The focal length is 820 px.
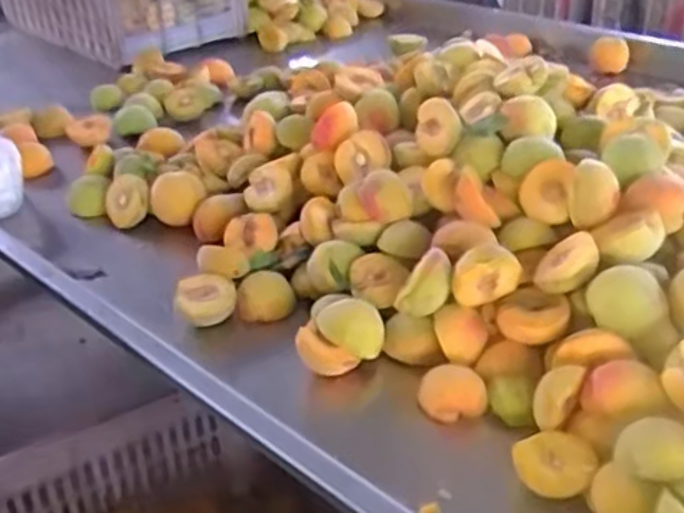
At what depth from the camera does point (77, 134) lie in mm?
1191

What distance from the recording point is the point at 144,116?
1.25 m

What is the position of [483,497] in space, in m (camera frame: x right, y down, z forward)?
(0.107, 0.184, 0.632)

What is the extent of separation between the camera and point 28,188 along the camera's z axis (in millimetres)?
1049

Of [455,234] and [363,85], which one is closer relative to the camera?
[455,234]

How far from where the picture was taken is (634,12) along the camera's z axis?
2.05 metres

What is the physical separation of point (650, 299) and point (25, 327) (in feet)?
3.71

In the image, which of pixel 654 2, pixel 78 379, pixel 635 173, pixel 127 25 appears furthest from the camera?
pixel 654 2

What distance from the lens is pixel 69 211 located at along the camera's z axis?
0.99 metres

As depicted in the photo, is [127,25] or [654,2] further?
[654,2]

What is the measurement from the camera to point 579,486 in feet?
1.98

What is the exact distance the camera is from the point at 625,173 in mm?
797

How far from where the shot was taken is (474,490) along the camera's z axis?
63.8 centimetres

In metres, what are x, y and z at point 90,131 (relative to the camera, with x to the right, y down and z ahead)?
(-0.369, -0.183, 1.198)

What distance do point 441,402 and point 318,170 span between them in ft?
1.14

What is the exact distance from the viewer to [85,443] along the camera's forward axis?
2.797 feet

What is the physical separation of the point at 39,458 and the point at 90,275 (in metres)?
0.20

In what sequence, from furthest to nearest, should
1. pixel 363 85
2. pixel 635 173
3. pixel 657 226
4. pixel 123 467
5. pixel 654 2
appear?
pixel 654 2, pixel 363 85, pixel 123 467, pixel 635 173, pixel 657 226

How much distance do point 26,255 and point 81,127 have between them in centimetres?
40.2

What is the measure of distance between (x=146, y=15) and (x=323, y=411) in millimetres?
1027

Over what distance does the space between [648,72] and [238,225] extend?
35.33 inches

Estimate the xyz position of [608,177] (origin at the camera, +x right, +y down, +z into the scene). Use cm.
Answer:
(23.5, -6.9, 73.6)
